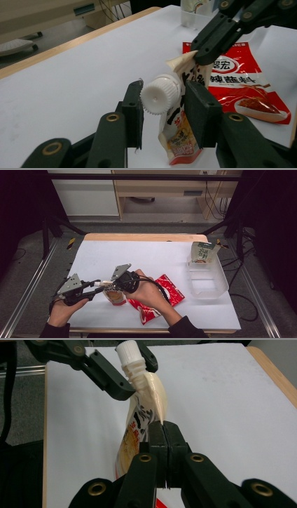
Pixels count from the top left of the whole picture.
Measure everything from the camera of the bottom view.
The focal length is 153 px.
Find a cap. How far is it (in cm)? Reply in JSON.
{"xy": [127, 348], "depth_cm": 9.5}
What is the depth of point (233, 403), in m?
0.318
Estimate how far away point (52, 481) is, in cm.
20.2
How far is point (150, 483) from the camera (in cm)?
5.5
